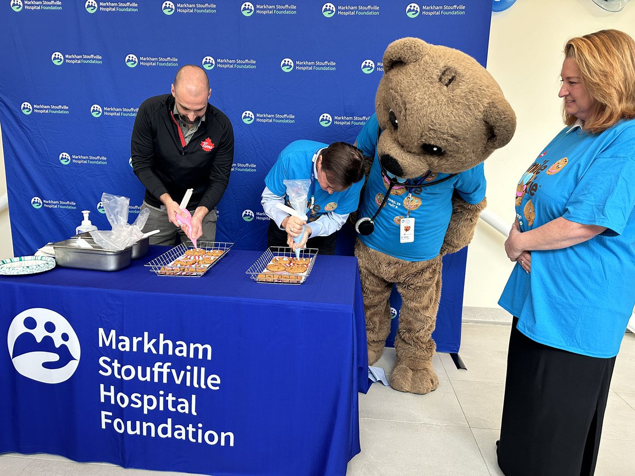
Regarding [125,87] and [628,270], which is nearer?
[628,270]

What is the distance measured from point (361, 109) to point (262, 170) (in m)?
0.78

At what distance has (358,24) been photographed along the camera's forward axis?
109 inches

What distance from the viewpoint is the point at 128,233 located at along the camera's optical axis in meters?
1.92

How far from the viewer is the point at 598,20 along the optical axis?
308 centimetres

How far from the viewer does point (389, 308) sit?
2762 millimetres

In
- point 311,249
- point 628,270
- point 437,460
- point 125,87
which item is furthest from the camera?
point 125,87

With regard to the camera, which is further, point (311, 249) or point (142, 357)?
point (311, 249)

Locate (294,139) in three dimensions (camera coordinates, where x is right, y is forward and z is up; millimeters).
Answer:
(-154, 2990, 662)

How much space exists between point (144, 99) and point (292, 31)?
1.11 m

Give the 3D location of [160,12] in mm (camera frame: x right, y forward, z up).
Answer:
(-1023, 2896, 1467)

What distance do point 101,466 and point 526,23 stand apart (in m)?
3.61

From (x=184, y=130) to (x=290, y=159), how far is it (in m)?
0.66

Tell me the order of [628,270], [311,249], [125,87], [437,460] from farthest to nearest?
[125,87] → [311,249] → [437,460] → [628,270]

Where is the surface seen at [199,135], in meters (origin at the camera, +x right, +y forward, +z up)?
(-0.63, 2.40, 0.55)

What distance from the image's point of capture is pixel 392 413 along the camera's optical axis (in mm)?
2326

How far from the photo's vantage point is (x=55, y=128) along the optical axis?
311cm

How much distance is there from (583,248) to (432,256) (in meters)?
1.03

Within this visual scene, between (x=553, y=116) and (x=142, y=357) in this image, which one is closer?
(x=142, y=357)

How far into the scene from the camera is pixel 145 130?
7.68 feet

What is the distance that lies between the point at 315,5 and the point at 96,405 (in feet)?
8.23

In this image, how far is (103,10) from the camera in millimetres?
2912

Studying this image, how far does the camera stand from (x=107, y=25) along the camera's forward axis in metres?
2.93
